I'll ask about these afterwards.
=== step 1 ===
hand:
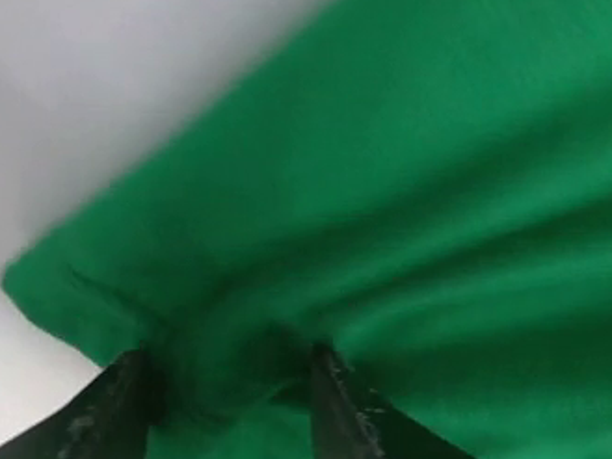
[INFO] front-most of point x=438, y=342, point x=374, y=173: Point x=374, y=173.
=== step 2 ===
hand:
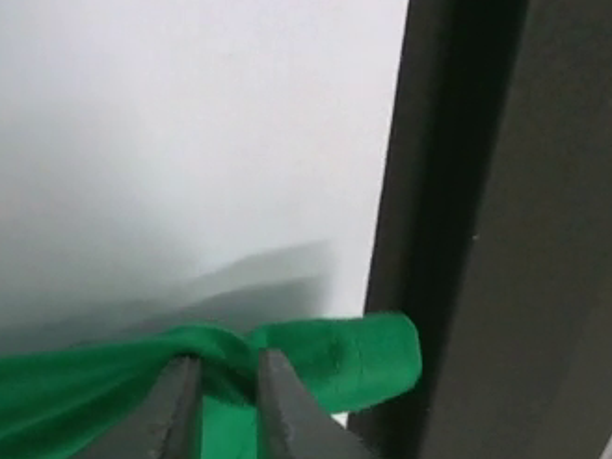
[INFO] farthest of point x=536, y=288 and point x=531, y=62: Point x=536, y=288.
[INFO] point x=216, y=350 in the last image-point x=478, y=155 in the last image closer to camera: Point x=216, y=350 in the last image.
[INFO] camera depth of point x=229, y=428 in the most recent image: 6.9 in.
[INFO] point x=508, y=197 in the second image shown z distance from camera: 8.0 in.
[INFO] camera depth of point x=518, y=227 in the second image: 8.5 in.
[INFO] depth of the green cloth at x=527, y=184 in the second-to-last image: 4.6 in.
